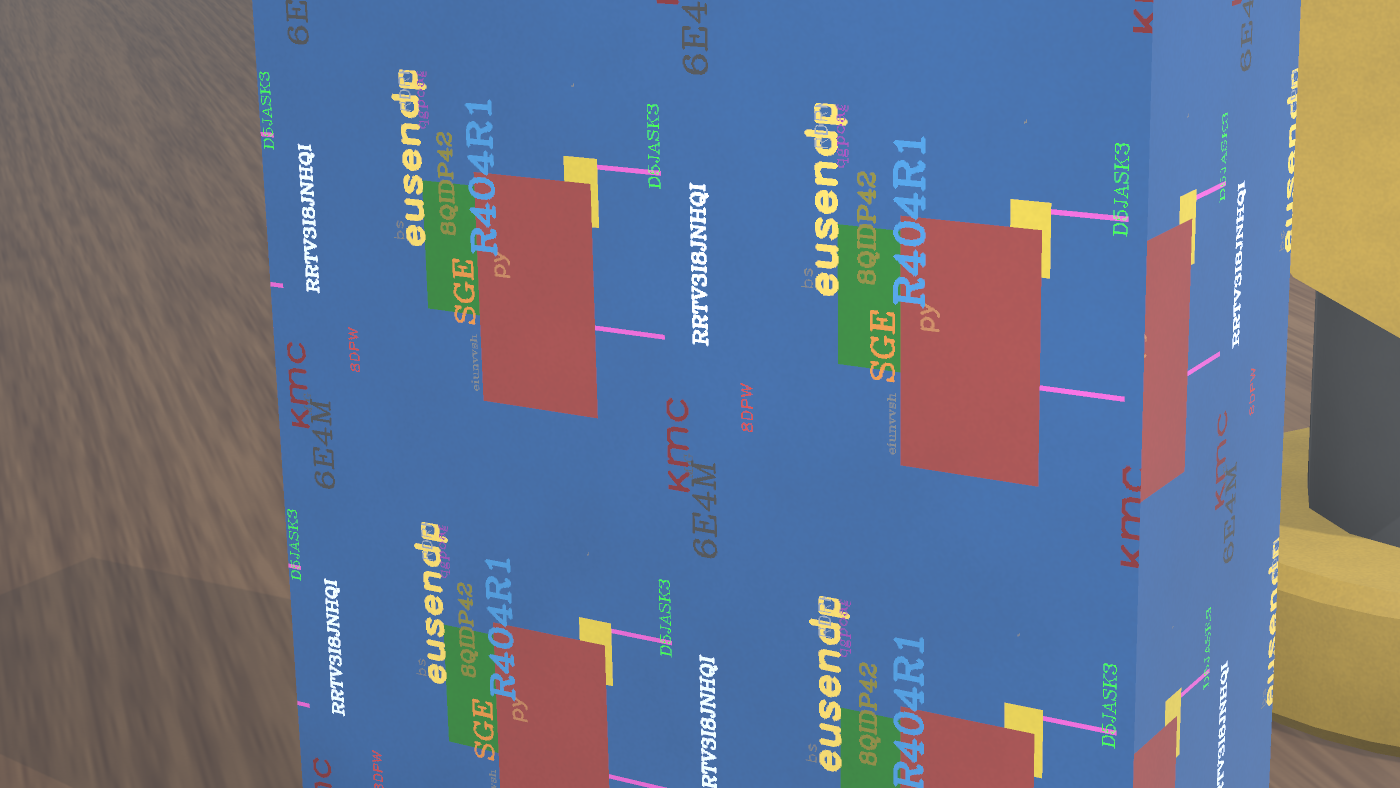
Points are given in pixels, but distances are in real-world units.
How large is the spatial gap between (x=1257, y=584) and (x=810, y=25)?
11.9cm

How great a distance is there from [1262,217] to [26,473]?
1.436 ft

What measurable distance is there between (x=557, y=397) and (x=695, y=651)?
0.047m

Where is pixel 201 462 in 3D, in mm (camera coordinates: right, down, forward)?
(-140, 19, 758)

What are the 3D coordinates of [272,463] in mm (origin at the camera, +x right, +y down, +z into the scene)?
(-120, 20, 756)

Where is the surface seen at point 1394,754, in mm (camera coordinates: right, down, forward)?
(140, 73, 544)

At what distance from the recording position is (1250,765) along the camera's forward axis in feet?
1.453

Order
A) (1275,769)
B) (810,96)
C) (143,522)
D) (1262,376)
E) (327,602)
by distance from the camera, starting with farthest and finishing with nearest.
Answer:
(143,522)
(1275,769)
(327,602)
(1262,376)
(810,96)

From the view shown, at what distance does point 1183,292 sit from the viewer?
39.0cm

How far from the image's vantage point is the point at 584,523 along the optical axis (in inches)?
17.29

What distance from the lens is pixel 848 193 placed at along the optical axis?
398 mm

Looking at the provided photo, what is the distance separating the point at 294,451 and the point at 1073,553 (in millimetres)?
147

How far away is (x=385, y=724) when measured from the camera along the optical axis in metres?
0.473

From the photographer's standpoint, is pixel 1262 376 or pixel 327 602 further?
pixel 327 602

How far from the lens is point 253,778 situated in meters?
0.546

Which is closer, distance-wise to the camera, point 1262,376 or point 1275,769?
point 1262,376

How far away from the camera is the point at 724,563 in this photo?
426mm

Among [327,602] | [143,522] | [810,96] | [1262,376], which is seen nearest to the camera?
[810,96]

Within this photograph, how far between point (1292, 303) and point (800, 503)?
0.531m

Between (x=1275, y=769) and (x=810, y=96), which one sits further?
(x=1275, y=769)

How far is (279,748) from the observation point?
0.560 meters

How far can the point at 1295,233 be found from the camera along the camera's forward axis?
53.4 centimetres

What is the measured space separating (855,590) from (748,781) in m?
0.041
